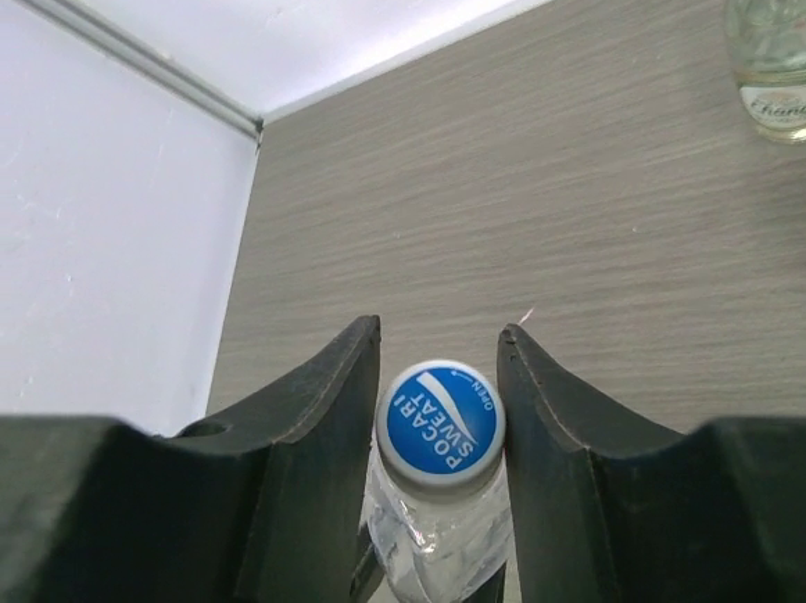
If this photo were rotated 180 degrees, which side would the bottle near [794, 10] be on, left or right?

left

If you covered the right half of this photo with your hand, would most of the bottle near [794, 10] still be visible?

no

